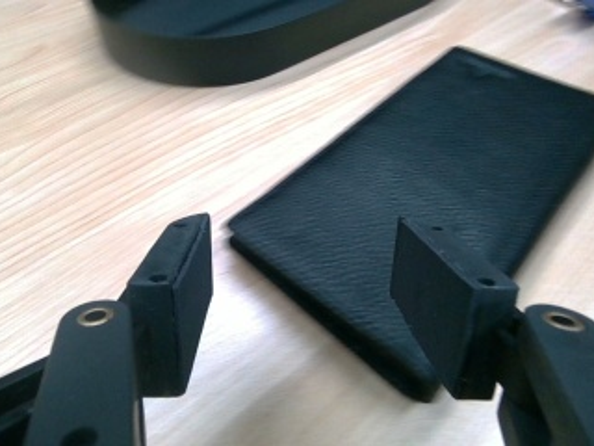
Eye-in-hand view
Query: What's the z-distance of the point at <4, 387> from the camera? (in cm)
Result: Roughly 5.8 centimeters
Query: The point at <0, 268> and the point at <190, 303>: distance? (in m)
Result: Roughly 0.119 meters
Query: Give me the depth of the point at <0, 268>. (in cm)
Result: Roughly 15.1 centimeters
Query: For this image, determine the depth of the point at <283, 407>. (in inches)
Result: Roughly 5.1 inches
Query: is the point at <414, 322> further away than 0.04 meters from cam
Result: Yes
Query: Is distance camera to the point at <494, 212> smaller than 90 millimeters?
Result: No
